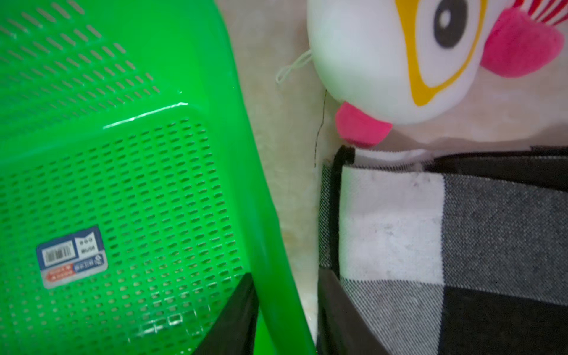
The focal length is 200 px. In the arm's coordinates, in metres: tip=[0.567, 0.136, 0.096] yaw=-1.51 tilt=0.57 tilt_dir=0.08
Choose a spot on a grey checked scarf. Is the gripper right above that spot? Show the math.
Grey checked scarf: pixel (460, 230)
Going straight down, the gripper lands at: (285, 250)
Error right in the picture ≈ 0.132 m
Error up in the picture ≈ 0.020 m
Picture right, in the arm's axes = (cos(yaw), sin(yaw)) = (cos(-1.51), sin(-1.51)) = (0.061, -0.998)
Picture up, in the arm's axes = (-sin(yaw), cos(yaw)) = (0.998, 0.061)
Move = error right × picture right + error up × picture up = 0.132 × (0.061, -0.998) + 0.020 × (0.998, 0.061) = (0.028, -0.131) m
New position = tip + move = (0.567, 0.136) + (0.028, -0.131) = (0.595, 0.005) m
Distance to move = √(0.028² + (-0.131)²) = 0.134 m
Lined up (within 0.02 m)? 0.134 ≥ 0.02, so no
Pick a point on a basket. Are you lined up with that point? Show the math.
Basket: pixel (138, 169)
Going straight down, the gripper lands at: (285, 250)
Error right in the picture ≈ -0.128 m
Error up in the picture ≈ 0.064 m
Picture right, in the arm's axes = (cos(yaw), sin(yaw)) = (cos(-1.51), sin(-1.51)) = (0.061, -0.998)
Picture up, in the arm's axes = (-sin(yaw), cos(yaw)) = (0.998, 0.061)
Move = error right × picture right + error up × picture up = -0.128 × (0.061, -0.998) + 0.064 × (0.998, 0.061) = (0.056, 0.132) m
New position = tip + move = (0.567, 0.136) + (0.056, 0.132) = (0.623, 0.268) m
Distance to move = √(0.056² + 0.132²) = 0.143 m
Lined up (within 0.02 m)? 0.143 ≥ 0.02, so no
